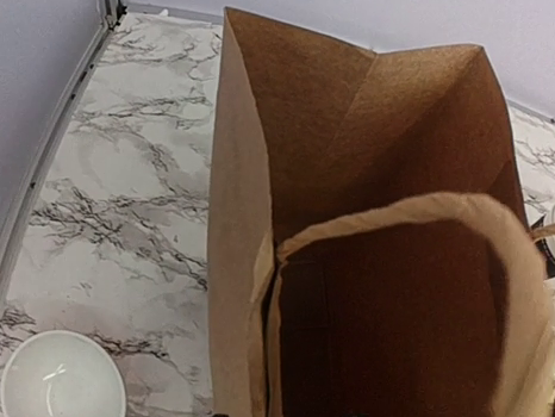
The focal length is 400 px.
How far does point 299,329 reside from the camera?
36.5 cm

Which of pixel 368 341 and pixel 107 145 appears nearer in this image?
pixel 368 341

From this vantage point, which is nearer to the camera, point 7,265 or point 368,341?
point 368,341

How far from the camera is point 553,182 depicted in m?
0.574

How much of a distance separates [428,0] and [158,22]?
16.07 inches

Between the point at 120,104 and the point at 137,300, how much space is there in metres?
0.253

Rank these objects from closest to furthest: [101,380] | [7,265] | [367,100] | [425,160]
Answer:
[367,100]
[425,160]
[101,380]
[7,265]

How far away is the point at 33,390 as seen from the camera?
29.4cm

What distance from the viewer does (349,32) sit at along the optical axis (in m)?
0.605

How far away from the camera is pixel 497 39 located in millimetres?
554

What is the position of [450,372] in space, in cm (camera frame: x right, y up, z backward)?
(8.2, -7.7, -16.8)

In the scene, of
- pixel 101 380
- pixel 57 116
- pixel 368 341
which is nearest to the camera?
pixel 368 341

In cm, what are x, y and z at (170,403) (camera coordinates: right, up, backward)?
(-10.2, -18.4, -34.2)

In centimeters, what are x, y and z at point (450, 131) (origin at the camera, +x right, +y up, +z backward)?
(8.4, 3.8, -18.2)

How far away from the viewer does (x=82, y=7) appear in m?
0.501

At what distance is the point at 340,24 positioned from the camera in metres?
0.592

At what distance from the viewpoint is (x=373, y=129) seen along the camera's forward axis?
0.661ft

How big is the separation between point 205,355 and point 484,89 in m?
0.330

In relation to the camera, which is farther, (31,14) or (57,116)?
(57,116)

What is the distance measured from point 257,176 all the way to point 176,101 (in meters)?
0.411

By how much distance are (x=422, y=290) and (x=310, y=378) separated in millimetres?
186

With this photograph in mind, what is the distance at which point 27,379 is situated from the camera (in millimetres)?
292

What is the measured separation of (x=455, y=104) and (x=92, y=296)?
1.192 feet
